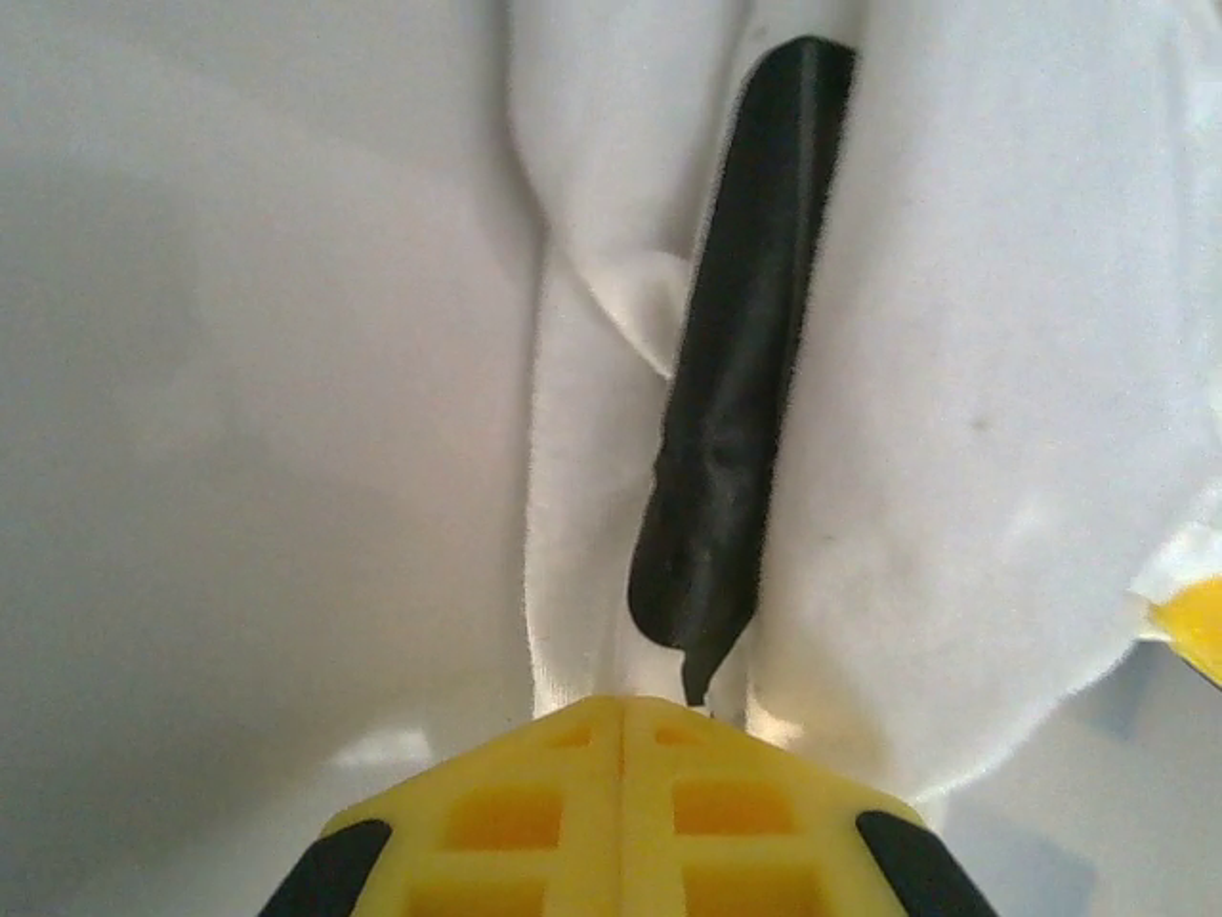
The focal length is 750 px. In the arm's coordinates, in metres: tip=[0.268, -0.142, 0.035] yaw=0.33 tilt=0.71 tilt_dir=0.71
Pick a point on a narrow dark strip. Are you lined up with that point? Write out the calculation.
Narrow dark strip: at (745, 383)
Where the gripper would land if lowered straight down: (562, 694)
Gap right in the image ≈ 0.015 m
Gap up in the image ≈ 0.044 m
Image right, in the arm's axes = (cos(yaw), sin(yaw)) = (cos(0.33), sin(0.33)) = (0.946, 0.324)
Image up, in the arm's axes = (-sin(yaw), cos(yaw)) = (-0.324, 0.946)
Move = gap right × image right + gap up × image up = 0.015 × (0.946, 0.324) + 0.044 × (-0.324, 0.946) = (0.000, 0.046) m
Target = tip + move = (0.268, -0.142) + (0.000, 0.046) = (0.268, -0.096) m
Length of the move = √(0.000² + 0.046²) = 0.046 m
Lined up (within 0.02 m)? 0.046 ≥ 0.02, so no
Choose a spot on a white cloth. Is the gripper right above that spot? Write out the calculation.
White cloth: at (955, 423)
Where the gripper would land if lowered straight down: (562, 694)
Gap right in the image ≈ 0.040 m
Gap up in the image ≈ 0.037 m
Image right, in the arm's axes = (cos(yaw), sin(yaw)) = (cos(0.33), sin(0.33)) = (0.946, 0.324)
Image up, in the arm's axes = (-sin(yaw), cos(yaw)) = (-0.324, 0.946)
Move = gap right × image right + gap up × image up = 0.040 × (0.946, 0.324) + 0.037 × (-0.324, 0.946) = (0.026, 0.048) m
Target = tip + move = (0.268, -0.142) + (0.026, 0.048) = (0.294, -0.094) m
Length of the move = √(0.026² + 0.048²) = 0.055 m
Lined up (within 0.02 m)? 0.055 ≥ 0.02, so no
